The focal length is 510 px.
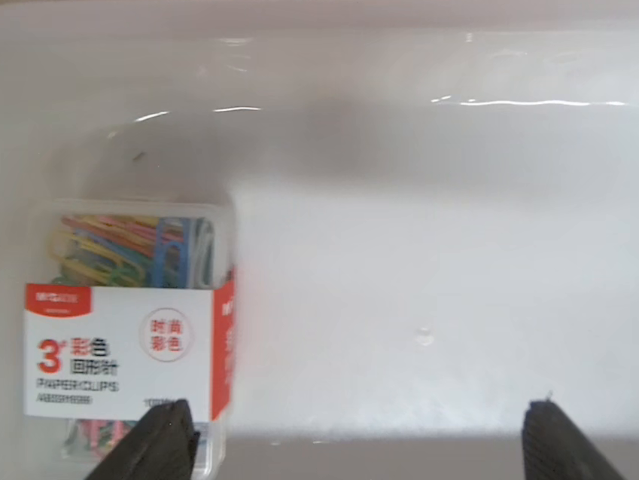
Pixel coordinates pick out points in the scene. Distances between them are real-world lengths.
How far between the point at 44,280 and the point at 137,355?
0.03m

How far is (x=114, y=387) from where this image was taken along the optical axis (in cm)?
13.9

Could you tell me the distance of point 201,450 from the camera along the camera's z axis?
148 millimetres

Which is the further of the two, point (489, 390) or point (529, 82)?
point (489, 390)

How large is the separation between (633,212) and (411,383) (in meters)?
0.08

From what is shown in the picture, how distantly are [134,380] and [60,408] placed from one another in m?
0.02

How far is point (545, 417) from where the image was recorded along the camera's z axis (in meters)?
0.09

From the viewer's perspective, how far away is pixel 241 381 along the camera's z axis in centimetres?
16.3

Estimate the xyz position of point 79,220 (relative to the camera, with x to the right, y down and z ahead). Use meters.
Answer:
(-0.060, -0.006, 0.132)

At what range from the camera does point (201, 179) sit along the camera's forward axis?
14.9cm

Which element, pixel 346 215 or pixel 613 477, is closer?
pixel 613 477

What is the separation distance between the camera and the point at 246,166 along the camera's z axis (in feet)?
0.48

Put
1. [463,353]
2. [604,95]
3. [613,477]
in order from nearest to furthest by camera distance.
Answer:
[613,477]
[604,95]
[463,353]

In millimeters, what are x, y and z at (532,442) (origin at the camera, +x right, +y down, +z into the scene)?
(38, 33, 95)

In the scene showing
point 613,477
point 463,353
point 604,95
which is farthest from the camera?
point 463,353

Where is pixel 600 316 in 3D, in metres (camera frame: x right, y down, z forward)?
(0.083, 0.020, 0.150)

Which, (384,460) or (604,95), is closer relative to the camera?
(604,95)

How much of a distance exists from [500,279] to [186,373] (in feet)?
0.30

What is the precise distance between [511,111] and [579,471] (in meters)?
0.09

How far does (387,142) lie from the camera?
0.469 feet

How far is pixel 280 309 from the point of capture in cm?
15.7

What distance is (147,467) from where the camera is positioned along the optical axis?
0.304ft

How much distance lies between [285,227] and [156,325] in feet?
0.14
